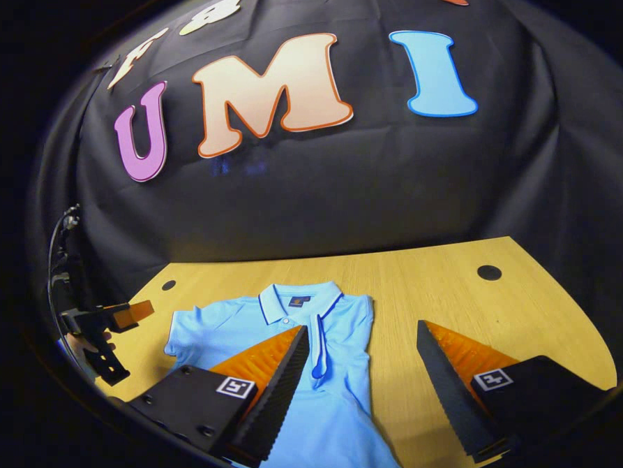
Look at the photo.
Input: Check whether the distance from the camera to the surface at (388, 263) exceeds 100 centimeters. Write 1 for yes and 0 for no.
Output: 0
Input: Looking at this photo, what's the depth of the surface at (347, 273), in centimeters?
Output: 48.2 centimeters
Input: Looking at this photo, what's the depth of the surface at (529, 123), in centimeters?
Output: 29.6 centimeters
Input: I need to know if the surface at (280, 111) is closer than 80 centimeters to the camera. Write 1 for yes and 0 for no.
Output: 1
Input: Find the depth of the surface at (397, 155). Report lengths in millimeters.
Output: 414 millimeters
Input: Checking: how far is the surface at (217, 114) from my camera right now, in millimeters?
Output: 401 millimeters
